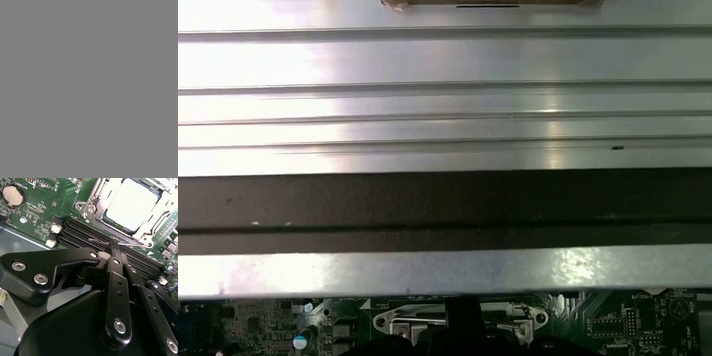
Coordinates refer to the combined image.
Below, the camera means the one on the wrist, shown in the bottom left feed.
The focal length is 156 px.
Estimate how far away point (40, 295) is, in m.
0.07
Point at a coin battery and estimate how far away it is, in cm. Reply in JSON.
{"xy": [13, 194], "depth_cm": 15.9}
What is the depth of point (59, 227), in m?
0.17
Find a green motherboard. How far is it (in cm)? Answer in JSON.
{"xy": [49, 184], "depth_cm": 15.8}
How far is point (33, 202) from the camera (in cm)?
16.9
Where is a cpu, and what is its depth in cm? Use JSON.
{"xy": [132, 203], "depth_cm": 15.6}
